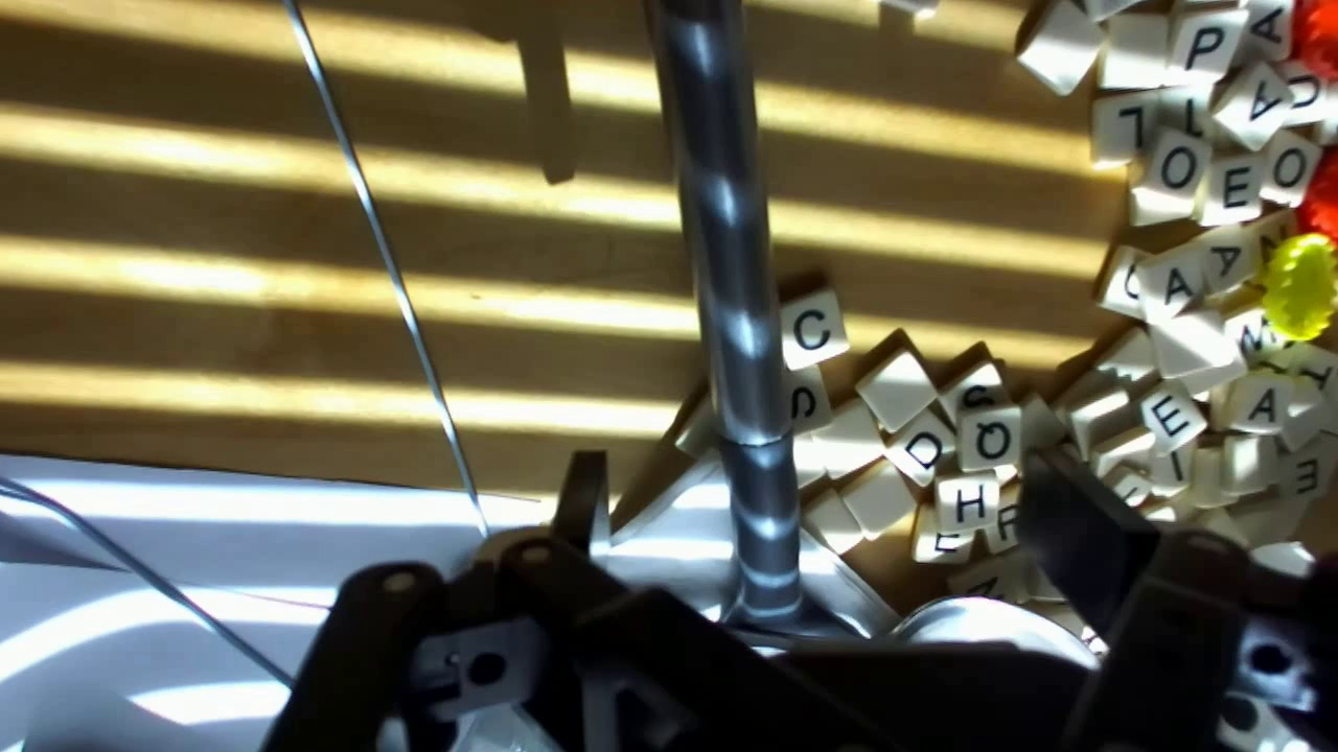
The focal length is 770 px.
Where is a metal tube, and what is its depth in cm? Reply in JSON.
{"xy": [704, 66], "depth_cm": 15.6}
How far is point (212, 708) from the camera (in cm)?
20.7
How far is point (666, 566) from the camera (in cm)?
21.7
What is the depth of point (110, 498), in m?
0.189
